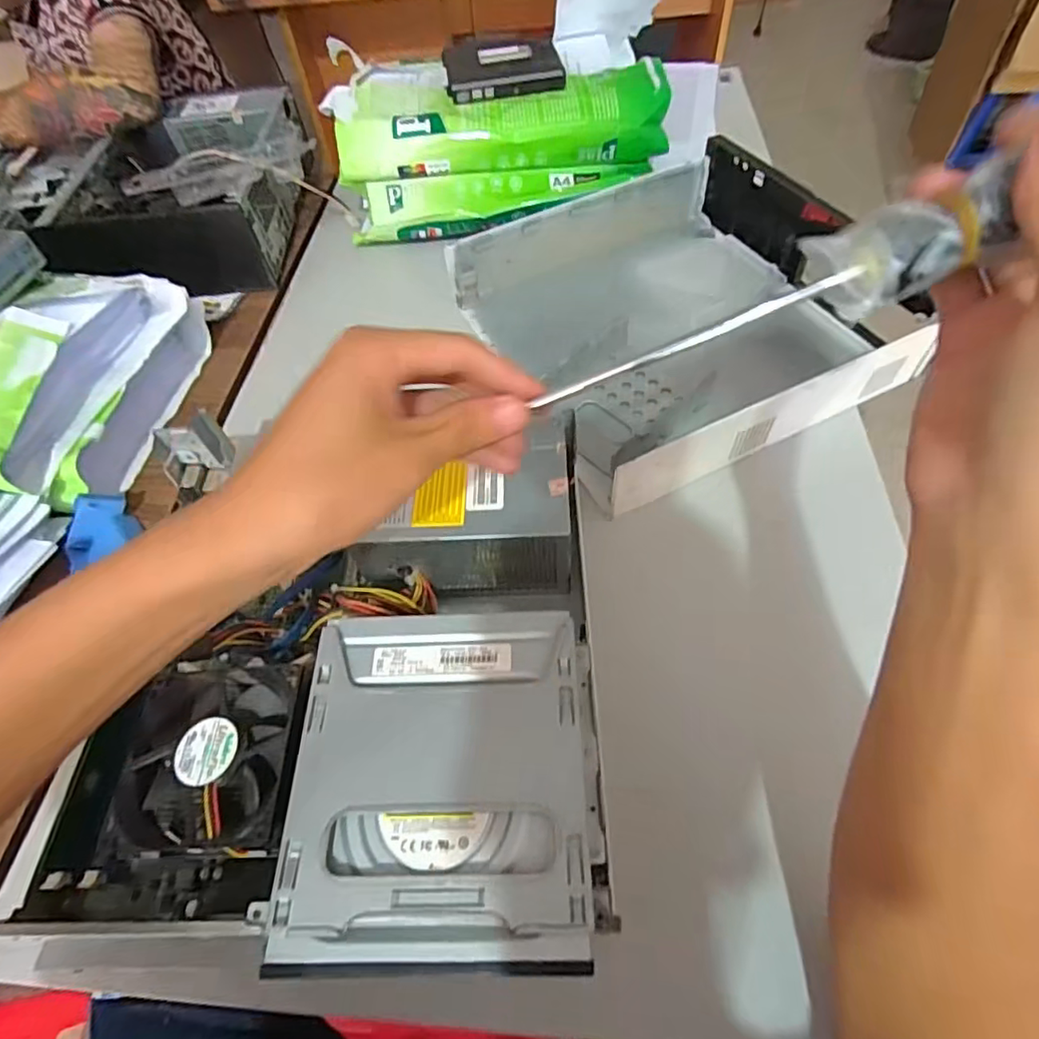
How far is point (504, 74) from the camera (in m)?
0.672
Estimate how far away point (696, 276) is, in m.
0.517
